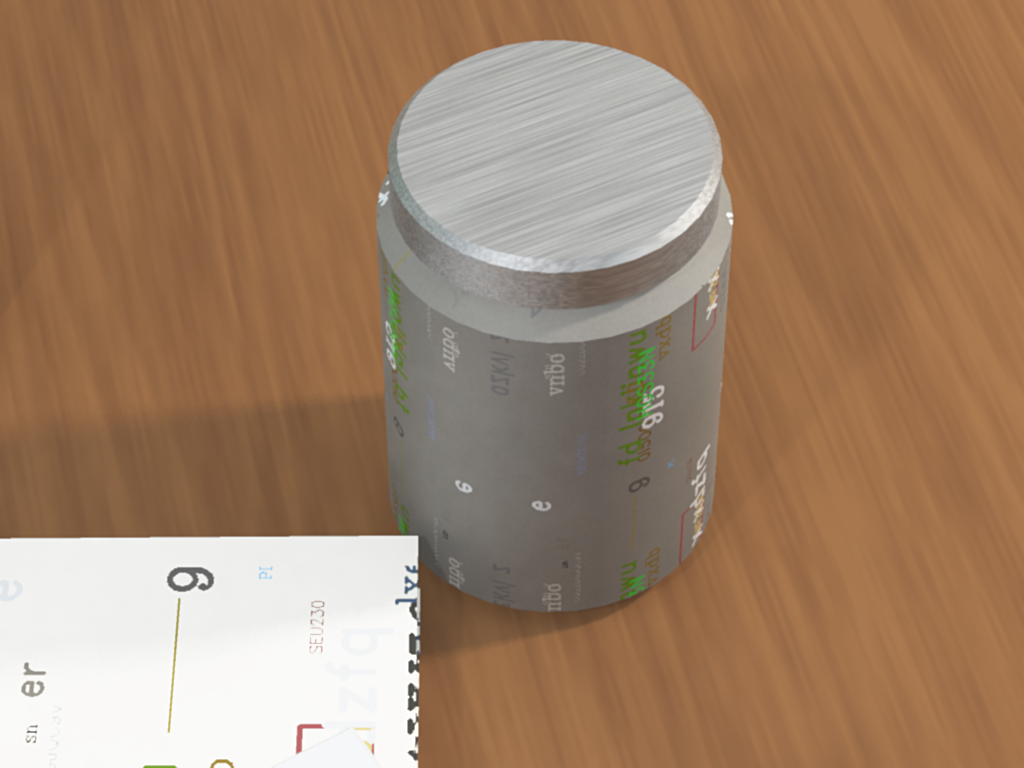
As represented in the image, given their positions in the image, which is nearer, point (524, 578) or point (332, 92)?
point (524, 578)

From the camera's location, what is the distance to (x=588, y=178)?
67.4cm

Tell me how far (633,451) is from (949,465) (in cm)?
10.9

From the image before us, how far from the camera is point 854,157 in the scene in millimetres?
849

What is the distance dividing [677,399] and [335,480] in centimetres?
11.0

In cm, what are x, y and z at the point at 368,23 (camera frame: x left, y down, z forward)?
(4.0, -10.1, 88.5)

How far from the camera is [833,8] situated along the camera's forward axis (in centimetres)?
88.9

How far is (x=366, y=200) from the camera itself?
2.749 feet

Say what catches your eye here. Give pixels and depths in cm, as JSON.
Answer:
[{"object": "jar", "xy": [553, 322], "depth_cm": 66.9}]

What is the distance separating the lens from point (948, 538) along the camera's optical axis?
76.0 centimetres

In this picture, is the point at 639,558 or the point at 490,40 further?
the point at 490,40

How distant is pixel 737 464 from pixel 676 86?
120 mm

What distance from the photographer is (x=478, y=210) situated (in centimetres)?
66.8

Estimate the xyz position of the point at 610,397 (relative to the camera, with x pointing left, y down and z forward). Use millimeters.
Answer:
(-21, 3, 685)

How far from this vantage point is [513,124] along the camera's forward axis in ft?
2.248

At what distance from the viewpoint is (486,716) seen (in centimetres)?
72.5

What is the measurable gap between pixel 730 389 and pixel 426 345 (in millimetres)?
129

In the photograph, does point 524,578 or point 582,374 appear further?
point 524,578
